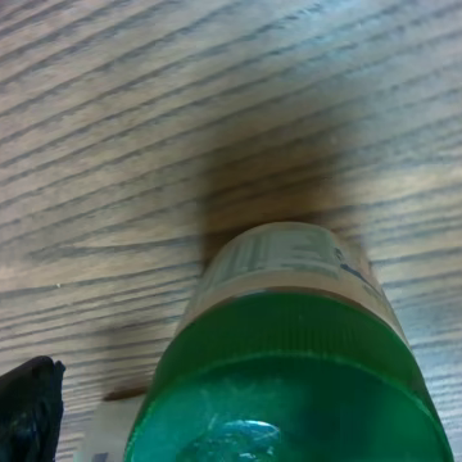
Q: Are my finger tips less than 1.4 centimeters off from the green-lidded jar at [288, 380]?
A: No.
